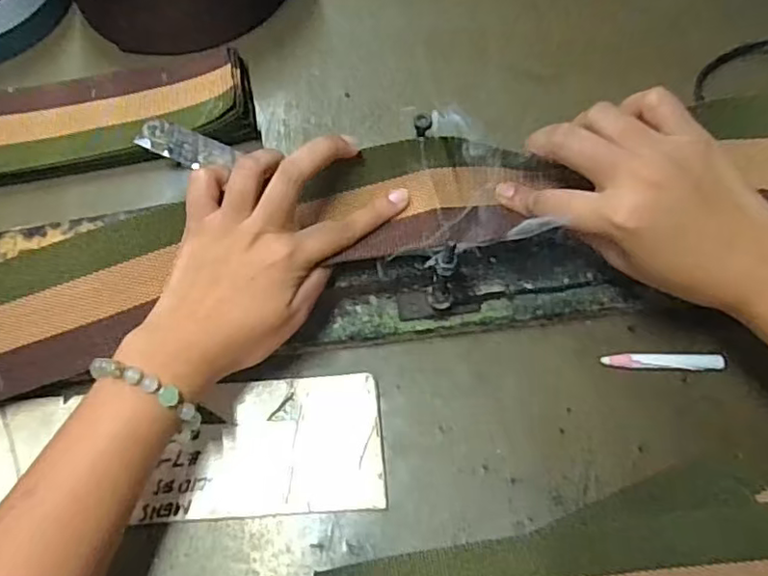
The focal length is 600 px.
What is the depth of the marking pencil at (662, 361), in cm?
36.2
